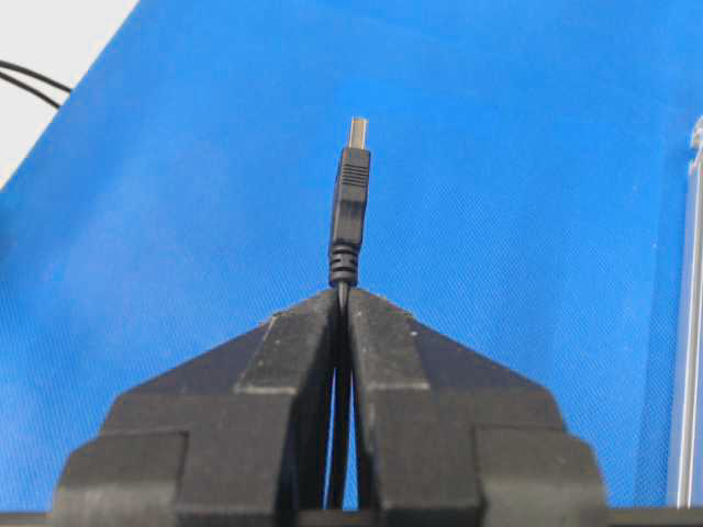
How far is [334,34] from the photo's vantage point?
1.098 ft

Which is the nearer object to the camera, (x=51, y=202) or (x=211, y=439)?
(x=211, y=439)

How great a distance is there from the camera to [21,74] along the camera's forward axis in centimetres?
31.4

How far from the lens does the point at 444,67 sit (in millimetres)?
324

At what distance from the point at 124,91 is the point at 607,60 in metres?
0.219

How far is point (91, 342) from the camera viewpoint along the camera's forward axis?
9.77 inches

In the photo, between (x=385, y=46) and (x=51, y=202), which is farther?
(x=385, y=46)

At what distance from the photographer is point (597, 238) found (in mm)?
275

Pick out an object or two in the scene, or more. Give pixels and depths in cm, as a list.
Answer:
- plug (350,194): 16.3 cm

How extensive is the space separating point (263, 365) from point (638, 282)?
0.690 feet

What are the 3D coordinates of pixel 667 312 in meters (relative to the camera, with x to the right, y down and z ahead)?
(0.116, 0.014, 0.259)

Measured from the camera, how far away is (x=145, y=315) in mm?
254

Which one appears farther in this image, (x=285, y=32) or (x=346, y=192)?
(x=285, y=32)

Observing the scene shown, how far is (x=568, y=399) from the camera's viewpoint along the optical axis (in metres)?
0.239

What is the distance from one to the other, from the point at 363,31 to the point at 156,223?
138mm

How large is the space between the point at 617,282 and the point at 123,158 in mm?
200

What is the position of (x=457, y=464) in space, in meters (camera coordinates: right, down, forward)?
(0.011, 0.018, 0.069)

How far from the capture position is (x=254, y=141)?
0.299 metres
